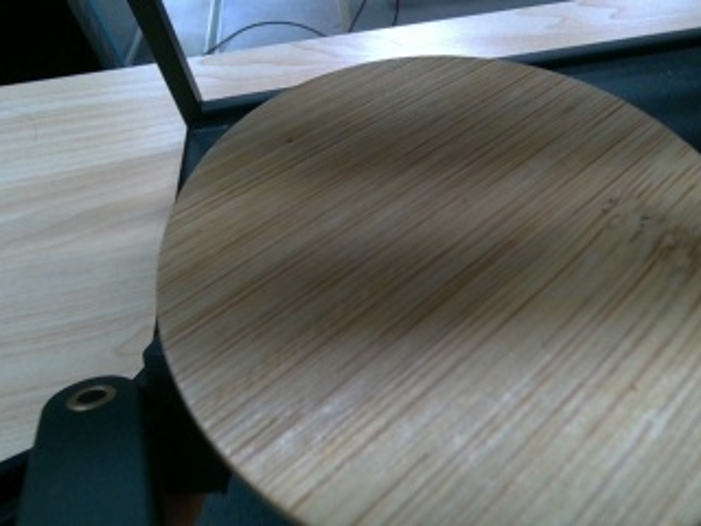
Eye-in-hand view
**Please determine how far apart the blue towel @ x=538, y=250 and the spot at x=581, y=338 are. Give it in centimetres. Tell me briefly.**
I can't tell, because I don't see any blue towel.

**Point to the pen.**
This image doesn't seem to have a pen in it.

